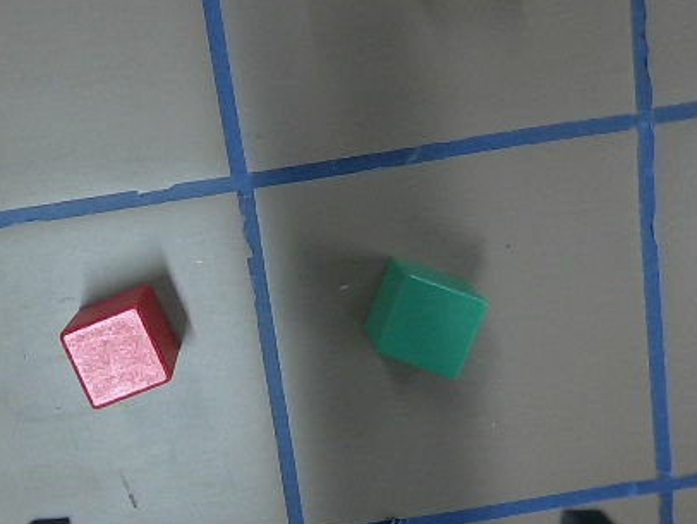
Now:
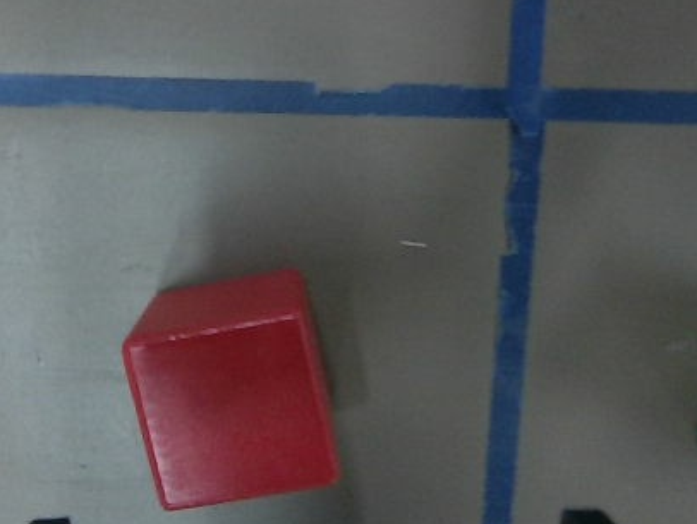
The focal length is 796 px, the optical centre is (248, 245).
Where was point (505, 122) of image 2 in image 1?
[234, 193]
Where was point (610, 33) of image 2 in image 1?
[273, 142]
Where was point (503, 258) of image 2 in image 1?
[248, 259]
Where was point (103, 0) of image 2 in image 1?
[24, 170]
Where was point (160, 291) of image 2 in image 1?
[80, 308]
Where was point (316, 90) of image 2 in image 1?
[138, 193]
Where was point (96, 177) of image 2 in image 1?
[37, 257]
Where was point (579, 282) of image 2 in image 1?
[288, 264]
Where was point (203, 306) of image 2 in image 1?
[99, 311]
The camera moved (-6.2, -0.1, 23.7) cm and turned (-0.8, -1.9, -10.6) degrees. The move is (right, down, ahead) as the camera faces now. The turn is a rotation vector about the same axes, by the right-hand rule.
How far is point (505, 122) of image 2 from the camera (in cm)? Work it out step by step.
Same point in image 1: (234, 193)
Lens distortion: small
With the camera's turn undone = (234, 193) rotated by (0.8, 1.9, 10.6) degrees = (271, 183)
Parallax in x = 271 - 505 = -234 px
Pixels from centre = 271 - 248 = 23 px
Depth = (focal length × move right - pixels from centre × move ahead) / parallax = (796 × (-6.2) - 23 × 23.7) / (-234) = (-4935.2 - 545.1) / (-234) = -5480.3 / (-234) = 23.4 cm
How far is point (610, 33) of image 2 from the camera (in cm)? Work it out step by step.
Same point in image 1: (273, 142)
Lens distortion: small
With the camera's turn undone = (273, 142) rotated by (0.8, 1.9, 10.6) degrees = (319, 139)
Parallax in x = 319 - 610 = -291 px
Pixels from centre = 319 - 248 = 71 px
Depth = (focal length × move right - pixels from centre × move ahead) / parallax = (796 × (-6.2) - 71 × 23.7) / (-291) = (-4935.2 - 1682.7) / (-291) = -6617.9 / (-291) = 22.7 cm
